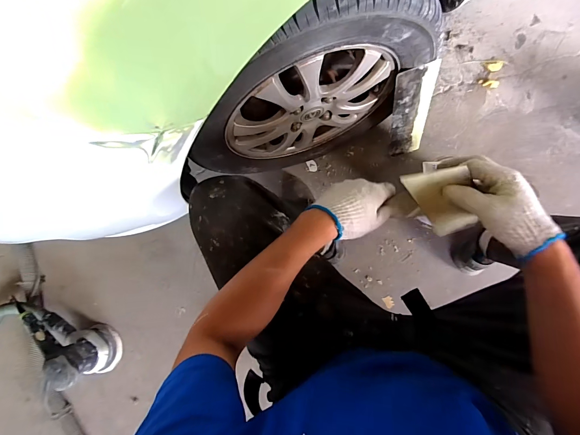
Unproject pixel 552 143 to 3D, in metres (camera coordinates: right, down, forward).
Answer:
(0.688, -0.192, 0.803)

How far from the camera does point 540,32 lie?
0.842 m

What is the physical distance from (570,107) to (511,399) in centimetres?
79.4

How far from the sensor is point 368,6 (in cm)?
41.0

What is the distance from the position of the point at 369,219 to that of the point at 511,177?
0.170 metres

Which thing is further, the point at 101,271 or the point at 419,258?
the point at 101,271

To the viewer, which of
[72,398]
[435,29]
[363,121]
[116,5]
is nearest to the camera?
[116,5]

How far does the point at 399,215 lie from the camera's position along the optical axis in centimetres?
84.6

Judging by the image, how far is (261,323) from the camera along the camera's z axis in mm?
407

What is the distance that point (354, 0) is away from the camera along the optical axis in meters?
0.399

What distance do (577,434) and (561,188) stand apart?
27.45 inches

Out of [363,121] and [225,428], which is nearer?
[225,428]

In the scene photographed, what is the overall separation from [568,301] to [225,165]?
0.630 metres

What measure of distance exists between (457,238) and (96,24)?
83.0 cm

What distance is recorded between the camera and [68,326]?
0.932 m

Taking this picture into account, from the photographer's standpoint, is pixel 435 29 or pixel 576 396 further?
pixel 435 29

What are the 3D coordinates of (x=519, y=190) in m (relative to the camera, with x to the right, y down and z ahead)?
(0.261, -0.030, 0.349)

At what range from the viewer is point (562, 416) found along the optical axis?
1.080 feet

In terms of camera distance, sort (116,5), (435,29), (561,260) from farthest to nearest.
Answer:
1. (435,29)
2. (561,260)
3. (116,5)

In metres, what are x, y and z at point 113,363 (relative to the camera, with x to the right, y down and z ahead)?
(-0.526, 0.435, 0.930)

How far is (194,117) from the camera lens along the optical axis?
1.239 feet

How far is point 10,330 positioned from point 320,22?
48.79 inches

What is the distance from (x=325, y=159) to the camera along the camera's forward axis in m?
0.915
